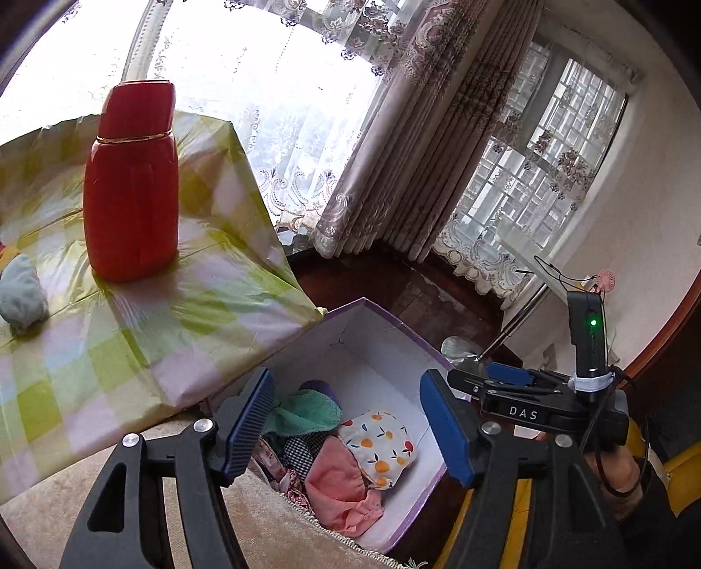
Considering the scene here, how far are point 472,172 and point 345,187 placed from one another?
857 mm

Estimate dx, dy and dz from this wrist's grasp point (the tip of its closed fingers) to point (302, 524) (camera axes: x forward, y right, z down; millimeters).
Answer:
(3, -28, 114)

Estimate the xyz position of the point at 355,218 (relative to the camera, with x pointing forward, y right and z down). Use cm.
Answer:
(130.5, 5.0, -41.9)

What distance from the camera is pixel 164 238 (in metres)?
0.257

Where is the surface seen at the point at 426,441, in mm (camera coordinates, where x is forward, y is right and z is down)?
(386, 134, 230)

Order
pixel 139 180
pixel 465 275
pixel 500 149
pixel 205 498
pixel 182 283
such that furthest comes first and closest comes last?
pixel 465 275, pixel 500 149, pixel 182 283, pixel 139 180, pixel 205 498

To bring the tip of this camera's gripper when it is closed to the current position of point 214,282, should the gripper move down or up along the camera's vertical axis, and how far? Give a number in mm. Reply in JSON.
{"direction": "up", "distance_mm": 58}

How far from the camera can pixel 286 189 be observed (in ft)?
3.630

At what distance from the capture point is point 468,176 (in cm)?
141.5

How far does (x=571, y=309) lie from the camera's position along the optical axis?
141 mm

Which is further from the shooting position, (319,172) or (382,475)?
(319,172)

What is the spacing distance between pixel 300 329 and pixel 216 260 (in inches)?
5.94

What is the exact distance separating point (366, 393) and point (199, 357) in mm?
301

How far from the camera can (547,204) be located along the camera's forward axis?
51.81 inches

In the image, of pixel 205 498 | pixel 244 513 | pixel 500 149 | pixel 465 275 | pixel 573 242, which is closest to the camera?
pixel 205 498

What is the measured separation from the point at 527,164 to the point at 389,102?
107.4 centimetres

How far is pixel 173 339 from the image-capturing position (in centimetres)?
22.7

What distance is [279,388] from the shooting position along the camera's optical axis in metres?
0.384

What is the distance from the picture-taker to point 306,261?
1492 millimetres

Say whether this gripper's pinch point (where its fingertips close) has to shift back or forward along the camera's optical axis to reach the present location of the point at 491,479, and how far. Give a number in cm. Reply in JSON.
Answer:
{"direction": "back", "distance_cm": 8.0}

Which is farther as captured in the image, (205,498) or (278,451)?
(278,451)

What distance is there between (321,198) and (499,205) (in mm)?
1189

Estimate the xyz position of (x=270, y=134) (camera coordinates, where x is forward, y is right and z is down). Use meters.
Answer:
(0.804, -0.270, -0.599)

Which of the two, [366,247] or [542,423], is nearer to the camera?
[542,423]

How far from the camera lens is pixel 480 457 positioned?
62 mm

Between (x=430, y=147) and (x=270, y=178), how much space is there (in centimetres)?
104.9

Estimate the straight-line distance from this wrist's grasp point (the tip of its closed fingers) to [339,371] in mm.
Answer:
341
